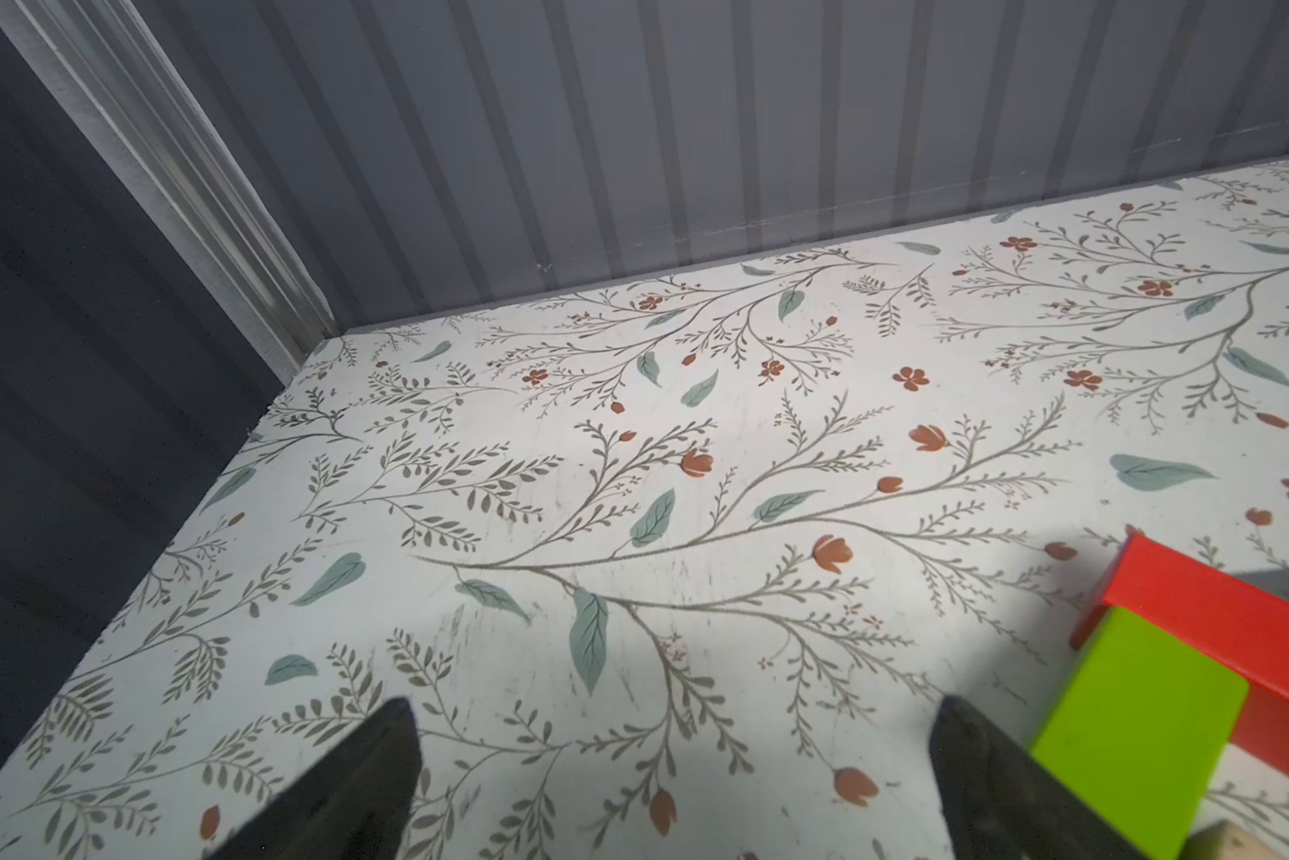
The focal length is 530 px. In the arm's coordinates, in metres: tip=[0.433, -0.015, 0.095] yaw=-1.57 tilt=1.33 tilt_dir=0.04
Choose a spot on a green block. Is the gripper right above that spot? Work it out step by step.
Green block: pixel (1131, 729)
Where the gripper would land: (717, 848)
Gap right in the image ~ 0.104 m
Gap up in the image ~ 0.011 m
Image right, in the arm's axes = (cos(yaw), sin(yaw)) = (cos(-1.57), sin(-1.57)) = (0.001, -1.000)
Image up, in the arm's axes = (-sin(yaw), cos(yaw)) = (1.000, 0.001)
Move = gap right * image right + gap up * image up = 0.104 * (0.001, -1.000) + 0.011 * (1.000, 0.001) = (0.011, -0.104) m
Target = tip + move = (0.433, -0.015) + (0.011, -0.104) = (0.444, -0.119) m
Length of the move = sqrt(0.011**2 + (-0.104)**2) = 0.105 m
Lined up (within 0.02 m)? 0.105 >= 0.02, so no
